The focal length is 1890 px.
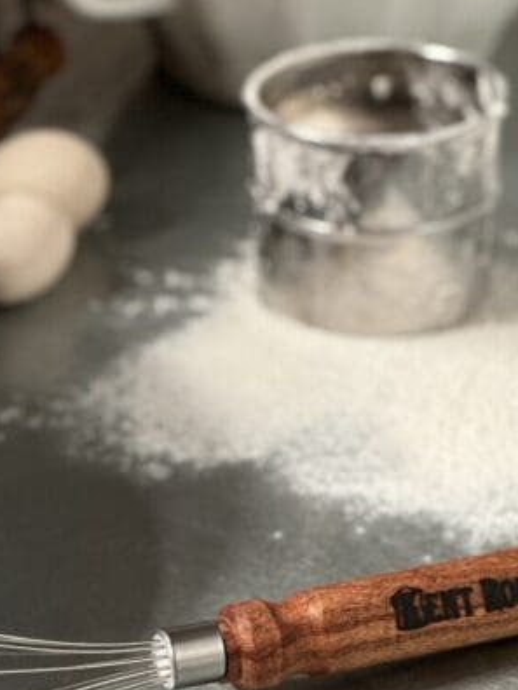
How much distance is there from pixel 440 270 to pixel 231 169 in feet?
0.54

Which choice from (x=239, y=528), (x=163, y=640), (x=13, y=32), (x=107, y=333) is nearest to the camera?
(x=163, y=640)

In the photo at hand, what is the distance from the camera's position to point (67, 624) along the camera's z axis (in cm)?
56

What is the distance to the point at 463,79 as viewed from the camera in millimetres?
755

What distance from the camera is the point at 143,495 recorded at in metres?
0.62

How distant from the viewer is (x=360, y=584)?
53 cm

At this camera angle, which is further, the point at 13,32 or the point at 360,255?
the point at 13,32

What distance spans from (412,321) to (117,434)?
0.13m

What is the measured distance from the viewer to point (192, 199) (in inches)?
32.5

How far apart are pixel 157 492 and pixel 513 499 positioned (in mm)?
117

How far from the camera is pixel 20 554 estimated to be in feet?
1.95

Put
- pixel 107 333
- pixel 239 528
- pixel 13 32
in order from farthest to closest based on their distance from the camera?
pixel 13 32, pixel 107 333, pixel 239 528

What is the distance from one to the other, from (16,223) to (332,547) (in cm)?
20

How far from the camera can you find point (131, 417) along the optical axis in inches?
26.2

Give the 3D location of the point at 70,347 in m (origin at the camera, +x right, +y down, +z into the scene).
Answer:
(-0.07, 0.00, 0.71)

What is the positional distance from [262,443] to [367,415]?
41mm

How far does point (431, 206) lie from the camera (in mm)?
697

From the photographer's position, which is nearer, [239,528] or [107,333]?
[239,528]

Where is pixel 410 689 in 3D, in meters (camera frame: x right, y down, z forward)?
(0.04, 0.10, 0.54)

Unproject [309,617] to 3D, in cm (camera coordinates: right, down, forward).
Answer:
(1, 7, 52)

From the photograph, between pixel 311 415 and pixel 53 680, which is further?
pixel 311 415

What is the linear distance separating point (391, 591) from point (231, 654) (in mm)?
50

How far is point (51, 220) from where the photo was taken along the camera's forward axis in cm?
73
